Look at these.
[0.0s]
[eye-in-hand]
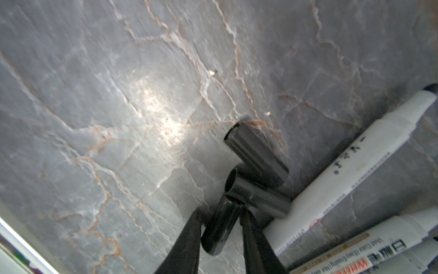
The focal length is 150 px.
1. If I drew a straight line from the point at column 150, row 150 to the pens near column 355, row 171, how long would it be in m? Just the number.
0.104
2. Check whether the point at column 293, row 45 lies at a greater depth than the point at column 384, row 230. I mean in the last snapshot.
Nope.
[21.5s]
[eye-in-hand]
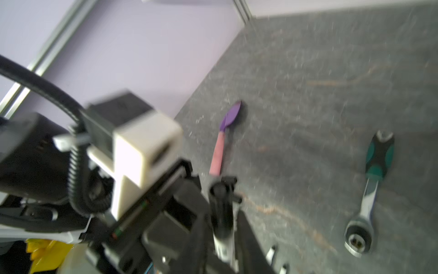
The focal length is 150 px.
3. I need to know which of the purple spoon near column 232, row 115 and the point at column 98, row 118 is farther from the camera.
purple spoon near column 232, row 115
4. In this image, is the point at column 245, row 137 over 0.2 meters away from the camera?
Yep.
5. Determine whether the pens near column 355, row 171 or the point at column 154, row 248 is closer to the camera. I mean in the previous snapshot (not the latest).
pens near column 355, row 171
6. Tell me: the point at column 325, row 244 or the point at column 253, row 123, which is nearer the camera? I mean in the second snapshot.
point at column 325, row 244
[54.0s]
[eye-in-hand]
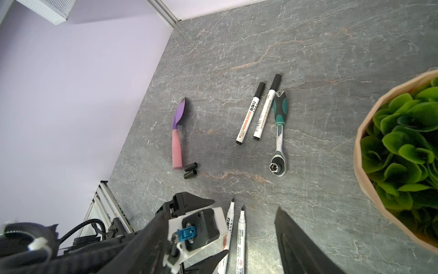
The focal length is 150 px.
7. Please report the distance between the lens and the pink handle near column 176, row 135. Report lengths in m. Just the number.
0.423
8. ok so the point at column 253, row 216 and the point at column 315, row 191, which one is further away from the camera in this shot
point at column 253, row 216
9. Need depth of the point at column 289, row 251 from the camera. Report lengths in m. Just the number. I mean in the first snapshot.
0.102
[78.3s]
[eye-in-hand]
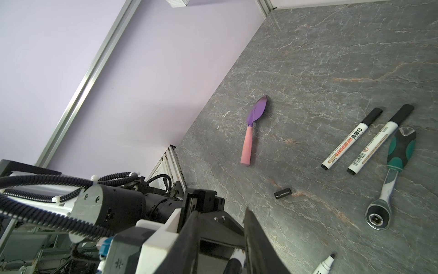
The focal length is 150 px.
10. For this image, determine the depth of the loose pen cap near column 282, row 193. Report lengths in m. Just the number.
0.324
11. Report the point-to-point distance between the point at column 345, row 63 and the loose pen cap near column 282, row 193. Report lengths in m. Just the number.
0.307
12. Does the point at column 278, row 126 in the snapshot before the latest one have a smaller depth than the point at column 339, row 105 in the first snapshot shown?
Nope.
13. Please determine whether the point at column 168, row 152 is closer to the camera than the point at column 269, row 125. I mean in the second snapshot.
Yep.
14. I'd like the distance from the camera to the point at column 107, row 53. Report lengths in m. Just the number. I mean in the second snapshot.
0.478
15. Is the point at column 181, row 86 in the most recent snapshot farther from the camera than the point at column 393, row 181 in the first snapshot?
Yep.
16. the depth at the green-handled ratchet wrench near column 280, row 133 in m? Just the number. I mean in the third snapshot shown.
0.287
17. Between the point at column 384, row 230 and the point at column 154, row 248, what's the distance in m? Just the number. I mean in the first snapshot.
0.143
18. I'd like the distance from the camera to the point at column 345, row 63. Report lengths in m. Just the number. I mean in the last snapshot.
0.348
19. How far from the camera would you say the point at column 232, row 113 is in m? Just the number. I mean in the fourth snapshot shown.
0.544
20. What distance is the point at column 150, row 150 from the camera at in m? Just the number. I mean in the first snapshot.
0.083
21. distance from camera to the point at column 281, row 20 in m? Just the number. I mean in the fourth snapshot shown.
0.556
